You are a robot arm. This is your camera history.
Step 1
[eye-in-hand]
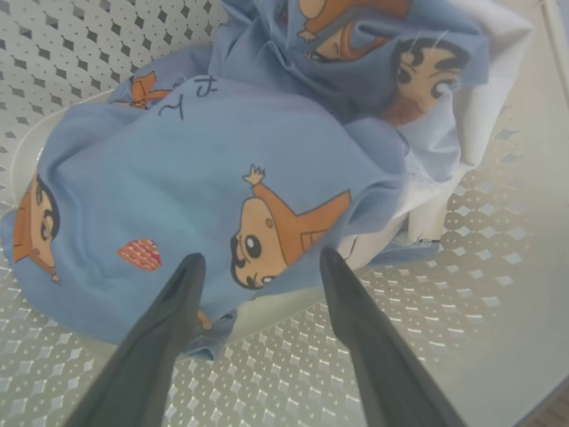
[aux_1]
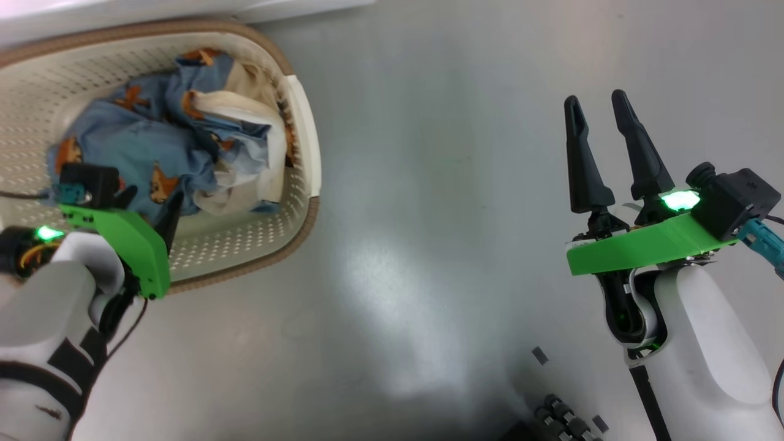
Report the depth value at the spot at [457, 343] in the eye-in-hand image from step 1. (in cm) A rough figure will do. 17 centimeters.
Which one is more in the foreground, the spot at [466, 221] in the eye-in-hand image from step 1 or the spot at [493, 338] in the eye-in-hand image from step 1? The spot at [493, 338] in the eye-in-hand image from step 1.
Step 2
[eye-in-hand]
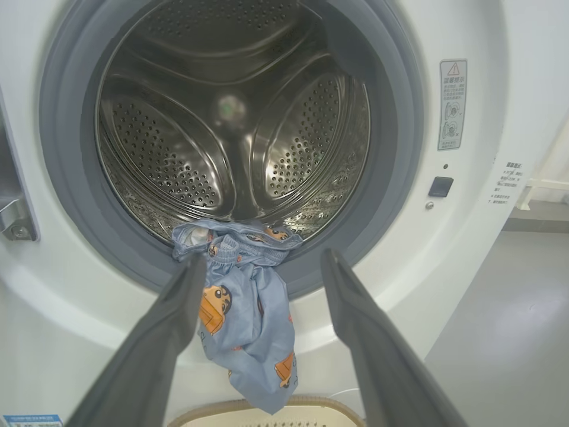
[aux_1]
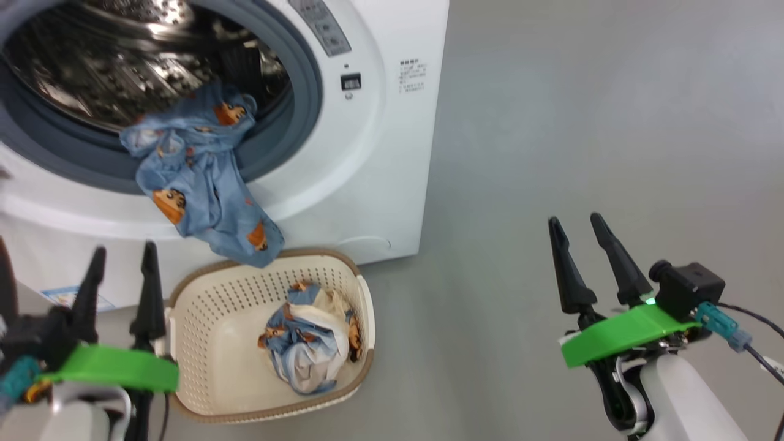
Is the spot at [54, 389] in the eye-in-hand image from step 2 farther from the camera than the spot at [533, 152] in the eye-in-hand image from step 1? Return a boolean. True
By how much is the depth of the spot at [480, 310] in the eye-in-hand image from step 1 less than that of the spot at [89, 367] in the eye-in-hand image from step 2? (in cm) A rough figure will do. 12 centimeters.
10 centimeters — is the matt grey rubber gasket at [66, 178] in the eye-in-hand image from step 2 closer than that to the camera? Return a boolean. False
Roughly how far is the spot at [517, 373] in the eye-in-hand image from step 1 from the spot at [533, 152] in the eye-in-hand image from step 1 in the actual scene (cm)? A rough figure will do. 11 centimeters.
